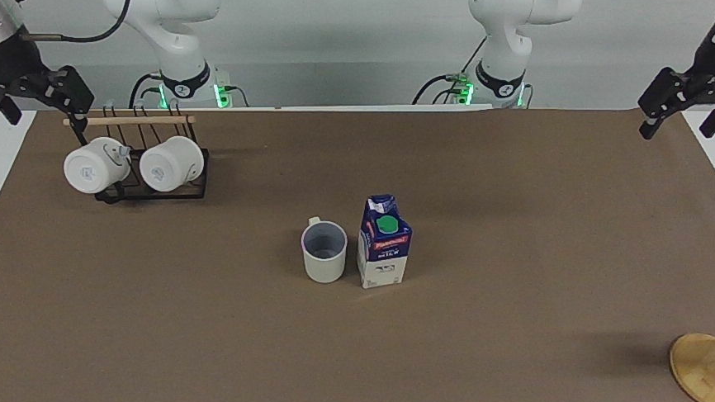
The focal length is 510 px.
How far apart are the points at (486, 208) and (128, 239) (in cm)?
74.4
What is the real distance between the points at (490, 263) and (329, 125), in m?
0.50
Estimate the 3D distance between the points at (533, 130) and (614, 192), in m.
0.23
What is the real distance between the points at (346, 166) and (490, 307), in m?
0.44
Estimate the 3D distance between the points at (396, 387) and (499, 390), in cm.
17.4
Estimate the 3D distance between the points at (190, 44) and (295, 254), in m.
0.59
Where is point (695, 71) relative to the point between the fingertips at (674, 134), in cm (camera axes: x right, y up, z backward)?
-3.2, 6.4, 9.0
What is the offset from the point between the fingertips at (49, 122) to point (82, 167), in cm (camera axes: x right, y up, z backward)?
-8.6, -4.1, -25.1
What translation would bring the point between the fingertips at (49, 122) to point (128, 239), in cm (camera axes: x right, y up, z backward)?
-3.2, -18.1, -32.7
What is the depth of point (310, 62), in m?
1.89
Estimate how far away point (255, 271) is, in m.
0.98
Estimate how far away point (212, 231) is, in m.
1.04
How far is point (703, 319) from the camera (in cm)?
94.5
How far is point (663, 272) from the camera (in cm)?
99.8
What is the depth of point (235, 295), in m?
0.95
